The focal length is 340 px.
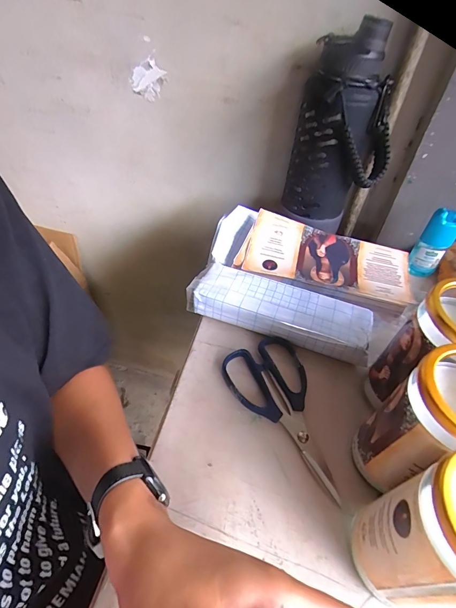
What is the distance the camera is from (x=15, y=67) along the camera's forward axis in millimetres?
549

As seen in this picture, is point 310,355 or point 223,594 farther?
point 310,355

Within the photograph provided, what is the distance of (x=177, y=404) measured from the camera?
33.8 cm

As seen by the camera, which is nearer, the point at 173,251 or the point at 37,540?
the point at 37,540

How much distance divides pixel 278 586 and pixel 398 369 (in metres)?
0.201

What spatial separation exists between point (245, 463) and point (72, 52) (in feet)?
2.010

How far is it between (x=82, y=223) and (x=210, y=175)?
1.059 ft

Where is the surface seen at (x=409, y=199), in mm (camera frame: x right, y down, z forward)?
(269, -154, 500)

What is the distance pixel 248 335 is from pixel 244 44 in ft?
1.336

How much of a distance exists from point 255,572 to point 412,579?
101mm

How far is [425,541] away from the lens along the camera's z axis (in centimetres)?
17.8

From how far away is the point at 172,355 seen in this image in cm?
109.4

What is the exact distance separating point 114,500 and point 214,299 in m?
0.222

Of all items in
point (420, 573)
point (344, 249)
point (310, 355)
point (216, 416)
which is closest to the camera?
point (420, 573)

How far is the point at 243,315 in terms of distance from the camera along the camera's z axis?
0.381m

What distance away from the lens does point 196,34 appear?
46.6 cm

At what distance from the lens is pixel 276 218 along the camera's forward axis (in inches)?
18.71

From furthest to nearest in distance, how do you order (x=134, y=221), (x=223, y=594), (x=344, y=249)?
(x=134, y=221) → (x=344, y=249) → (x=223, y=594)

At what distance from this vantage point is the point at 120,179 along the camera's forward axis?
64.2 cm

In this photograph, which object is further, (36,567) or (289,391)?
(289,391)

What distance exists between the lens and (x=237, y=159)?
0.571m

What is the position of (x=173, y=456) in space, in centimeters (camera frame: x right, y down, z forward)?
(-5.0, 13.8, 30.6)

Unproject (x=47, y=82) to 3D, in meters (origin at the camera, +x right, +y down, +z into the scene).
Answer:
(-0.295, -0.361, 0.552)
